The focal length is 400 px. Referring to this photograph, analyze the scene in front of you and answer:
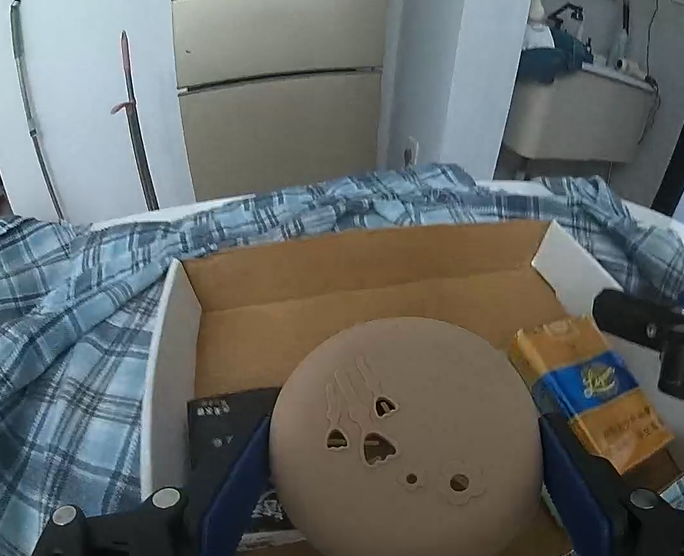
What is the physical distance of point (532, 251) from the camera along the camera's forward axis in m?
0.253

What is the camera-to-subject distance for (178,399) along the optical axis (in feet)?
0.517

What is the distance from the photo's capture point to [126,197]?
1432 mm

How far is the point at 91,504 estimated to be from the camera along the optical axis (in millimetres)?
136

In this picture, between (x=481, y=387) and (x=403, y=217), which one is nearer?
(x=481, y=387)

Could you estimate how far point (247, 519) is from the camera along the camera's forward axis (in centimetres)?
8.2

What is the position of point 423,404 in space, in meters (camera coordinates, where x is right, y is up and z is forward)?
(0.020, -0.032, 0.096)

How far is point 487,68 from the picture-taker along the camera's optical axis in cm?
106.3

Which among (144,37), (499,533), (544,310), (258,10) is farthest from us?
(144,37)

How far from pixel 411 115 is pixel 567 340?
137.6cm

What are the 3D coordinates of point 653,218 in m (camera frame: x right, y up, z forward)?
(0.355, 0.078, 0.352)

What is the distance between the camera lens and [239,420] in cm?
14.9

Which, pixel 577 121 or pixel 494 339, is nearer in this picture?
pixel 494 339

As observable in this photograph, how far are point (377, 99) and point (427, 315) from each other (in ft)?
3.007

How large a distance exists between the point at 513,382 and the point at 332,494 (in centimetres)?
5.6

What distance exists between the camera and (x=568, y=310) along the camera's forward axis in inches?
8.96

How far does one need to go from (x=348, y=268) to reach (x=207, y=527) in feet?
0.588
